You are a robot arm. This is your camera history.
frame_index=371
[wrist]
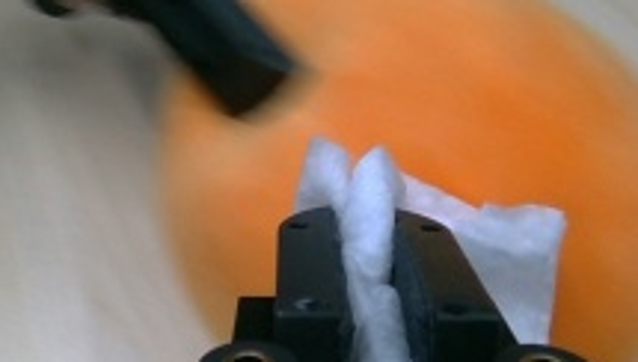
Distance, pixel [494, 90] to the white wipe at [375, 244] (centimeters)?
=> Best guess: 5.2 cm.
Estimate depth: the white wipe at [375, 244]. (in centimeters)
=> Roughly 10.2 cm from the viewpoint.
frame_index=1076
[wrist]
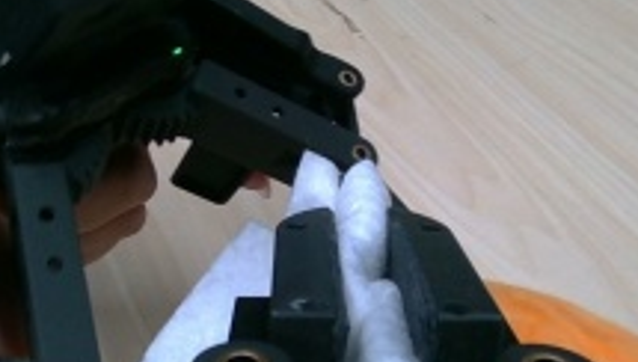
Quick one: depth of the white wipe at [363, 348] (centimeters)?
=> It's roughly 8.6 cm from the lens.
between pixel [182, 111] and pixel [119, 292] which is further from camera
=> Pixel [119, 292] is farther.
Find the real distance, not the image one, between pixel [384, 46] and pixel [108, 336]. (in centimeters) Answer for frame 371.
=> Approximately 12.2 cm.
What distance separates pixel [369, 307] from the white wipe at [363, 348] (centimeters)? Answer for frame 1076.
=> 0.8 cm or so.
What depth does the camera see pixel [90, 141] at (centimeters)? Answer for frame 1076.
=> About 13.8 cm.
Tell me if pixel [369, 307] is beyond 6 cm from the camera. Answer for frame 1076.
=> Yes.
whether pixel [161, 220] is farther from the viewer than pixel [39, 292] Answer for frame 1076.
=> Yes.
